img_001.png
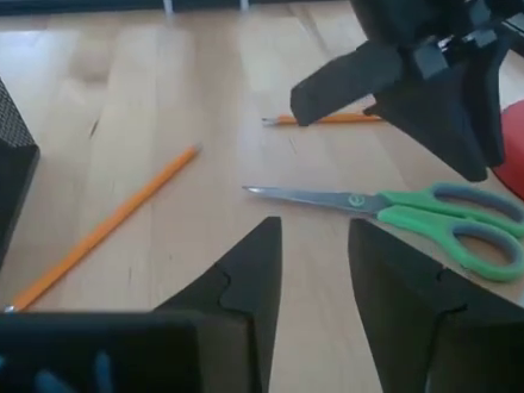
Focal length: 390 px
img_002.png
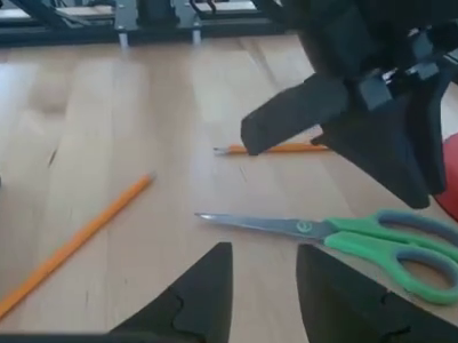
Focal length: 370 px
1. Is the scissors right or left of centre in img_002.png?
right
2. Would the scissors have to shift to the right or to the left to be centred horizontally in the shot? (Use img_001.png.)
left
